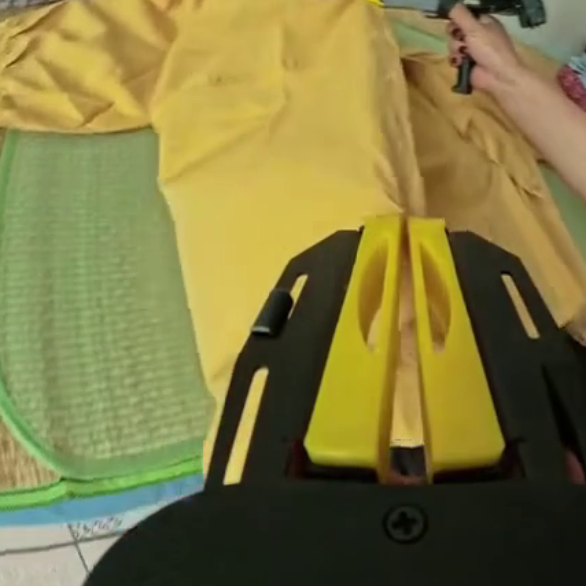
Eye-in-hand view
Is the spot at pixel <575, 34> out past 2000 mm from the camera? no
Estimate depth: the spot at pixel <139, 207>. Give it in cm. 37.0 cm
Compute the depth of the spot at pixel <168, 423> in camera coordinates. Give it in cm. 30.7 cm
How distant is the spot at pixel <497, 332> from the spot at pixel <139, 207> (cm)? 36.4 cm
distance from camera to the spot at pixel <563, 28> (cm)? 99.5 cm
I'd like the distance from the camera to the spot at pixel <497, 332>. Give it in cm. 7.6 cm
